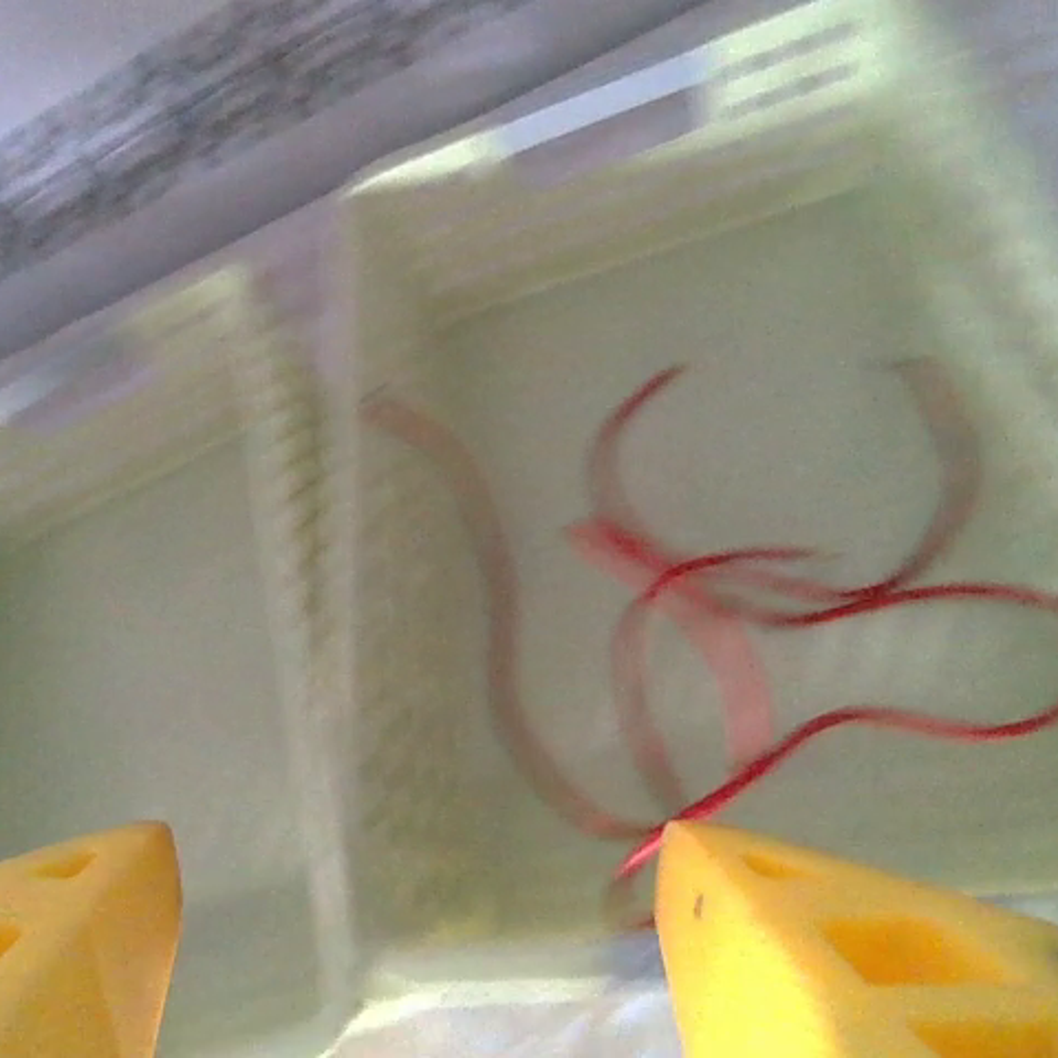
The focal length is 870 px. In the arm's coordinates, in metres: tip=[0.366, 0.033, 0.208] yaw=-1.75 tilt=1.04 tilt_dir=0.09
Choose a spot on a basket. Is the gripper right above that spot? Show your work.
Basket: pixel (787, 210)
Going straight down, the gripper lands at: (638, 952)
Offset right in the image ≈ 0.085 m
Offset up in the image ≈ 0.272 m
Image right, in the arm's axes = (cos(yaw), sin(yaw)) = (cos(-1.75), sin(-1.75)) = (-0.178, -0.984)
Image up, in the arm's axes = (-sin(yaw), cos(yaw)) = (0.984, -0.178)
Move = offset right × image right + offset up × image up = 0.085 × (-0.178, -0.984) + 0.272 × (0.984, -0.178) = (0.253, -0.132) m
Target = tip + move = (0.366, 0.033) + (0.253, -0.132) = (0.619, -0.099) m
Distance to move = √(0.253² + (-0.132)²) = 0.285 m
Lined up (within 0.02 m)? 0.285 ≥ 0.02, so no
